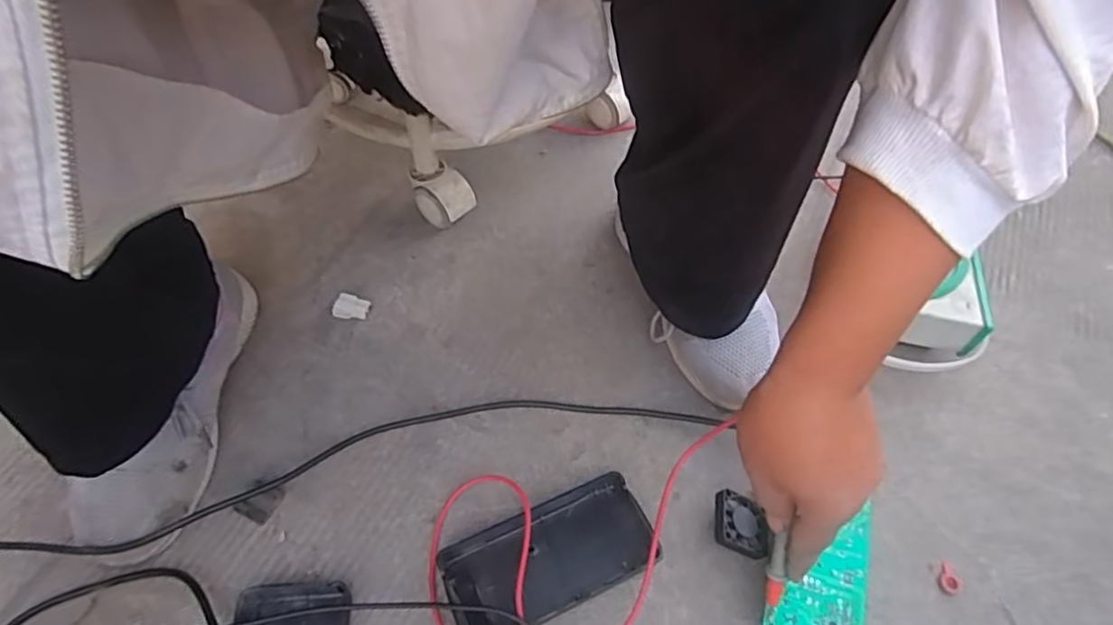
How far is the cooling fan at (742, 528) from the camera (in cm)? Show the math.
Edges: (742, 494), (742, 555)
Physical size ≈ 4.4 cm
Size in the image = 555 - 494 = 61 px
Focal length ≈ 630 px
Depth = focal length * physical size / size in the image = 630 * 4.4 / 61 = 45.4 cm
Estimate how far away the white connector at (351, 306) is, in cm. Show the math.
Edges: (332, 306), (371, 306)
Physical size ≈ 3.5 cm
Size in the image = 371 - 332 = 39 px
Depth = focal length * physical size / size in the image = 630 * 3.5 / 39 = 56.5 cm
